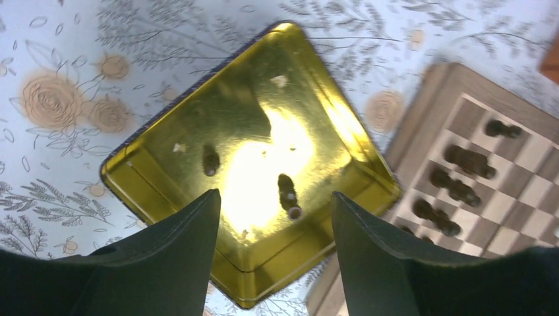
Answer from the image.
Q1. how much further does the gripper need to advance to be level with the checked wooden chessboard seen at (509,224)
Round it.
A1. Still 0.06 m.

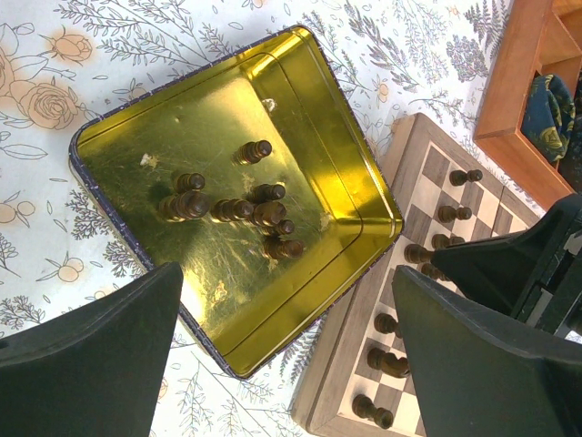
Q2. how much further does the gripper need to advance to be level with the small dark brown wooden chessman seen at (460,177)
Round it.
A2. Still 0.19 m.

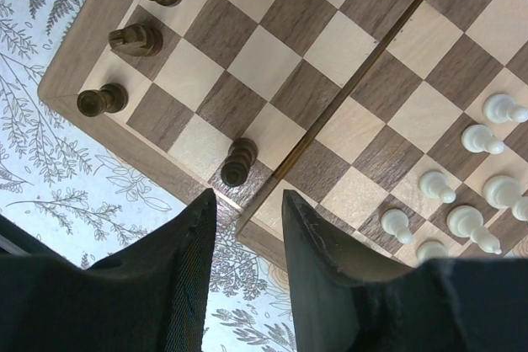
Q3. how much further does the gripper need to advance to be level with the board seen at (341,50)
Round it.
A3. Still 0.09 m.

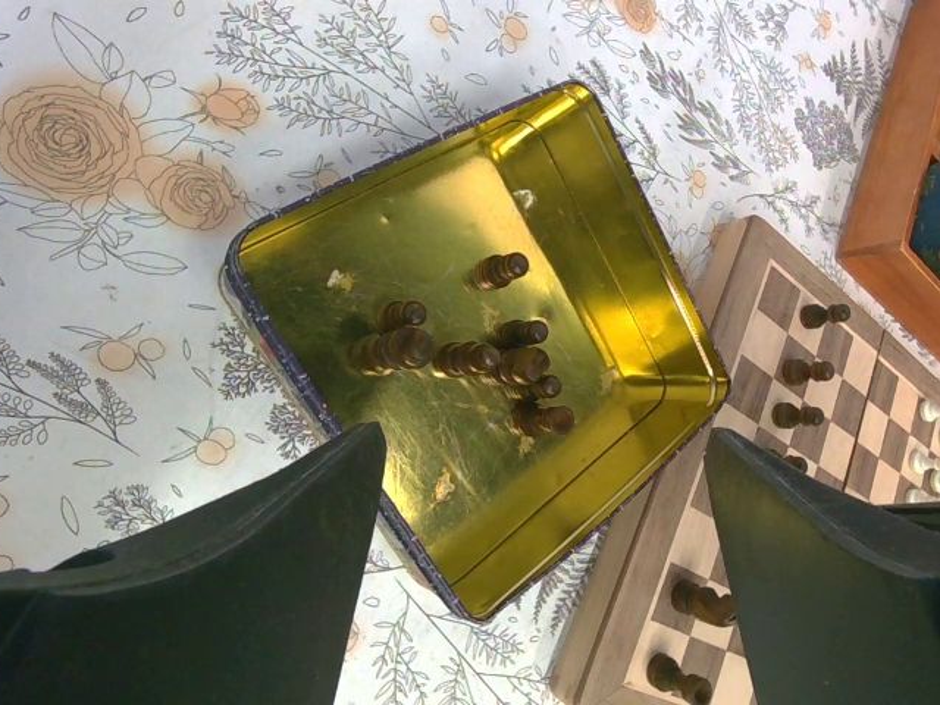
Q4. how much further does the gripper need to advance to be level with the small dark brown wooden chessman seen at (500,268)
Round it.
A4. Still 0.14 m.

